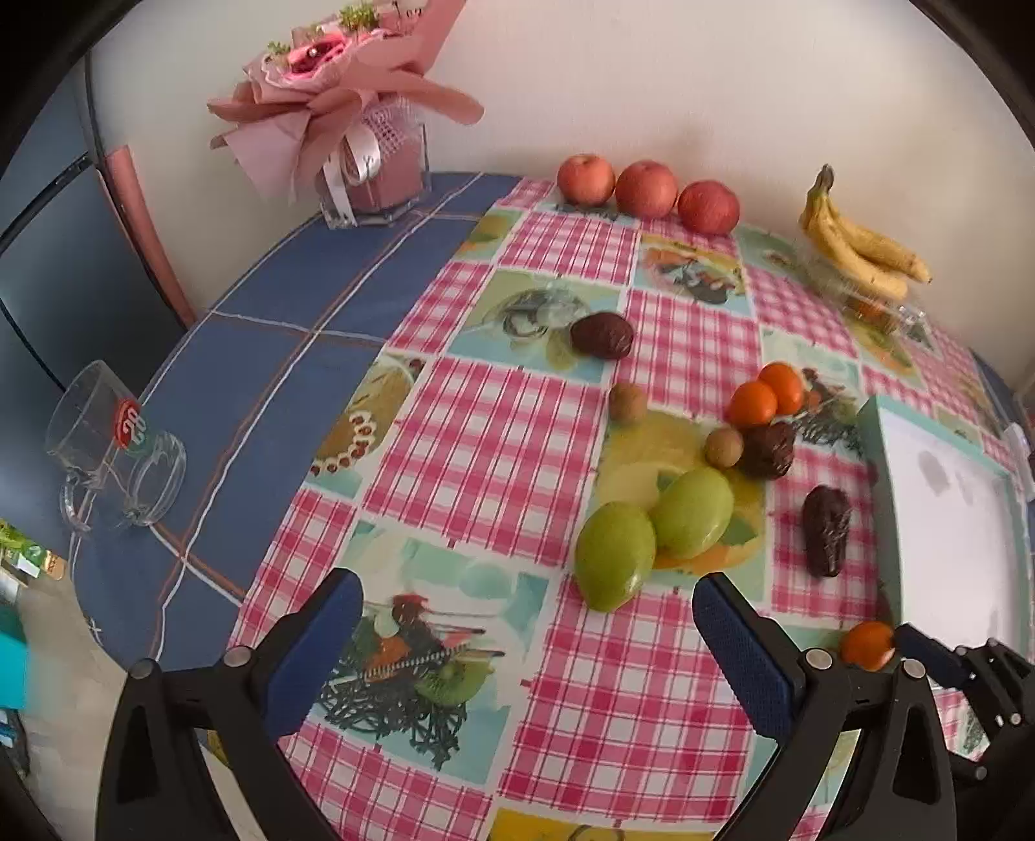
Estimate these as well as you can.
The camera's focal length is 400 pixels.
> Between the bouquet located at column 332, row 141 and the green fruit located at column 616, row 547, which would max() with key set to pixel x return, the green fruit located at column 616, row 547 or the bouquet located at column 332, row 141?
The green fruit.
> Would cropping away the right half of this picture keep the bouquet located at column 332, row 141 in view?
Yes.
